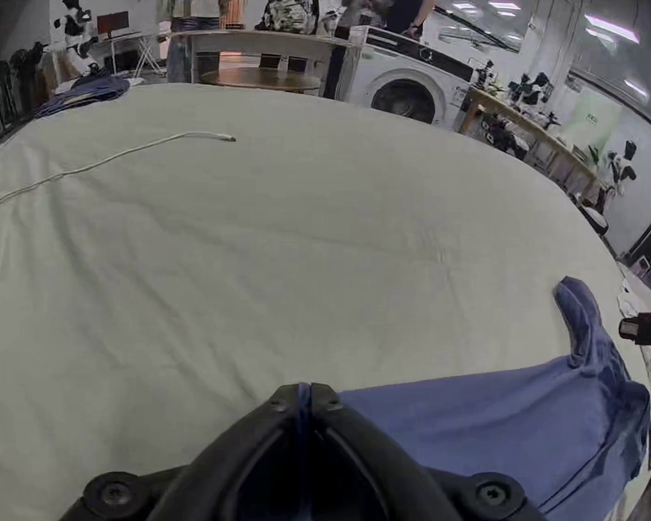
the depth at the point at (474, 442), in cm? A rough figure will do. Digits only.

14

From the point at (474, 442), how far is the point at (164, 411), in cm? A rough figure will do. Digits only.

22

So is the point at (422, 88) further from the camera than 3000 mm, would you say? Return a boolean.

false

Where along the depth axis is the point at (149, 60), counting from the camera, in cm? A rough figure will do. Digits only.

279

